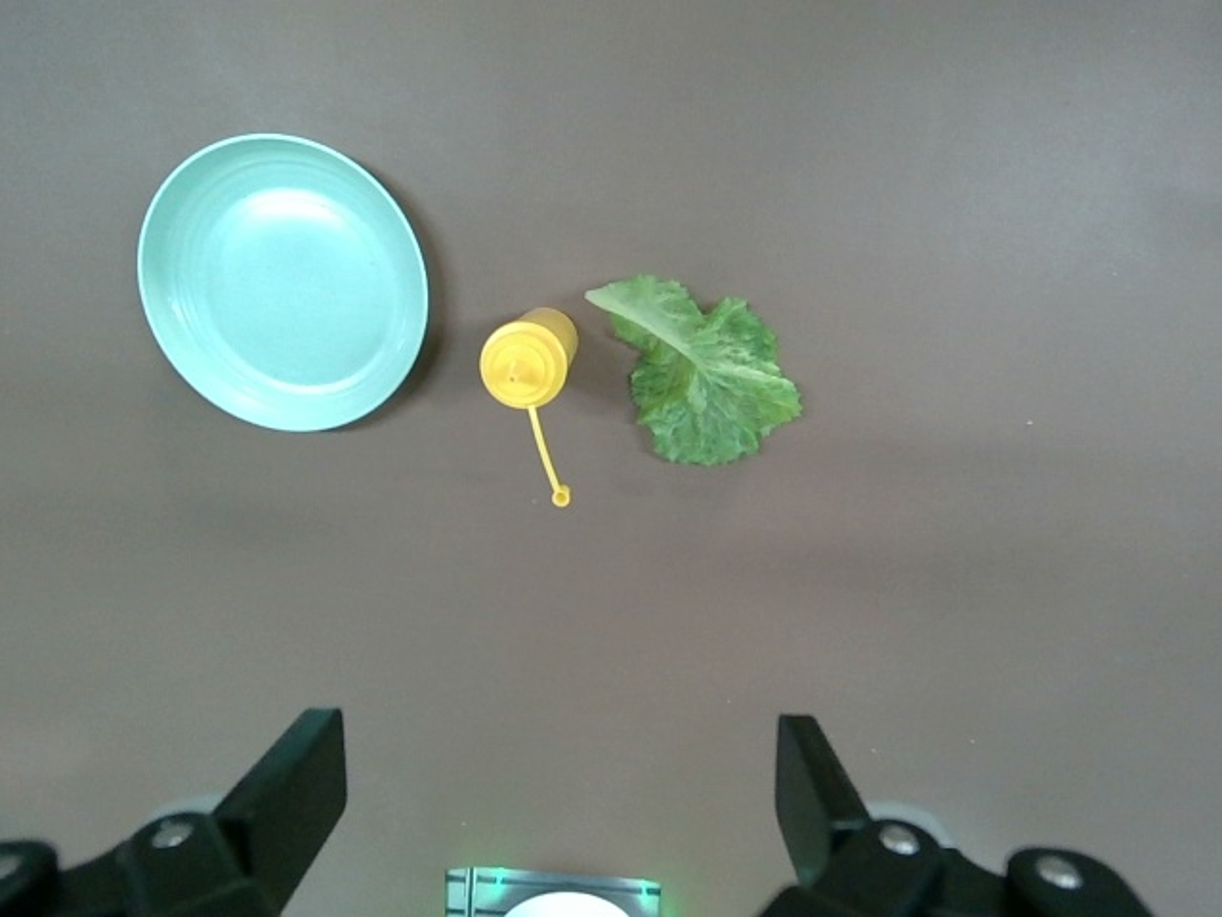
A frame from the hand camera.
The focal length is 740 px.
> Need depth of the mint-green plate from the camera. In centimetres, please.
About 52.0 cm
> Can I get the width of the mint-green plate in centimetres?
About 19.9 cm
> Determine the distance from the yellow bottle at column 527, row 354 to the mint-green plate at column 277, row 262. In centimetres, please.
About 24.7 cm
